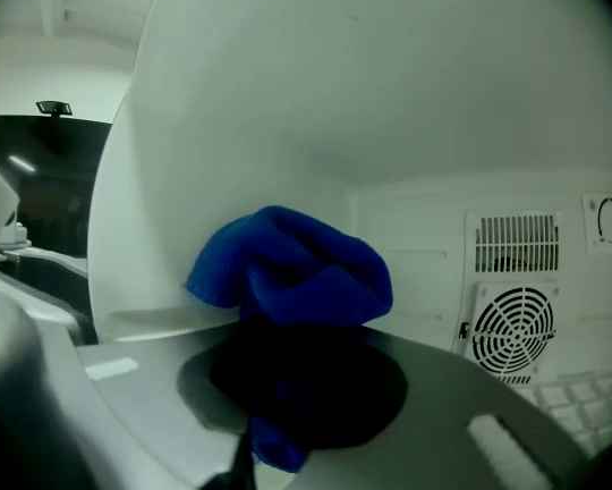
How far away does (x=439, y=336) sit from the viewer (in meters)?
0.132

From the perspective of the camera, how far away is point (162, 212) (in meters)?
0.061

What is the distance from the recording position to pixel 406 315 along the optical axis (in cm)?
15.2

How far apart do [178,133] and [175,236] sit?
0.050 meters

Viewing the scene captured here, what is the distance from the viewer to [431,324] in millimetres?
137

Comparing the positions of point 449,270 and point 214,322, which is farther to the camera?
point 449,270

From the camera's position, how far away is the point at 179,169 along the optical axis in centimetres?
6.4

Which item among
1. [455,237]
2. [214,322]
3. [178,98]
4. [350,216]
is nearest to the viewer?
[178,98]

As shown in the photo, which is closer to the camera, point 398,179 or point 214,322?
point 214,322

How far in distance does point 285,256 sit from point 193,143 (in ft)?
0.244

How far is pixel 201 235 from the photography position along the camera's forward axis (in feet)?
0.248

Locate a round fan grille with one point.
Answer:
(513, 328)

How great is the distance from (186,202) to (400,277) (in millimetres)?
181

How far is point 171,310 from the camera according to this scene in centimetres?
6.5

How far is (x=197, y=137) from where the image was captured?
0.220ft

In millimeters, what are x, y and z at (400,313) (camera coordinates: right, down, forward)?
(94, 69, 155)

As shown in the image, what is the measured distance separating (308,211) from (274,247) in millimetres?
62

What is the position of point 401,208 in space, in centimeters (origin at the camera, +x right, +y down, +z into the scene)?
(9.5, -3.5, 15.6)

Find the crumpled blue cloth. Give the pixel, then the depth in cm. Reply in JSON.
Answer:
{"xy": [289, 270], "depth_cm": 8.8}
